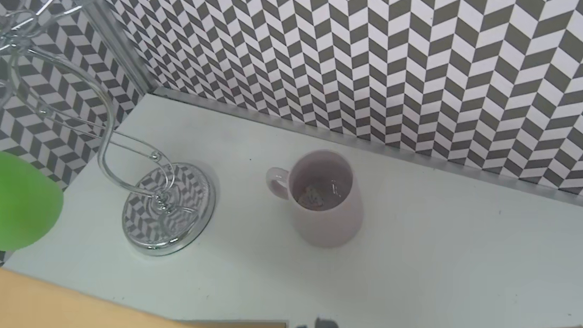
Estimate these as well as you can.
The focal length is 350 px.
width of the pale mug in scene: 9.7cm
